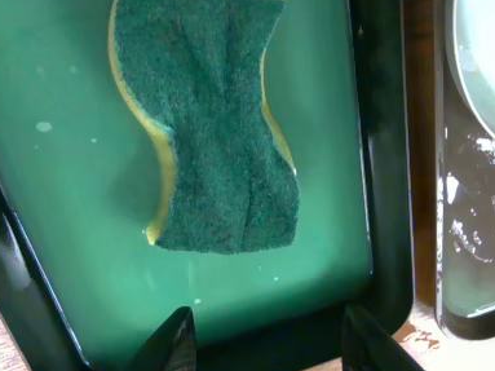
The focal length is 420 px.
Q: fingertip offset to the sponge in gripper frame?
1.1in left; 0.7in up; 4.0in forward.
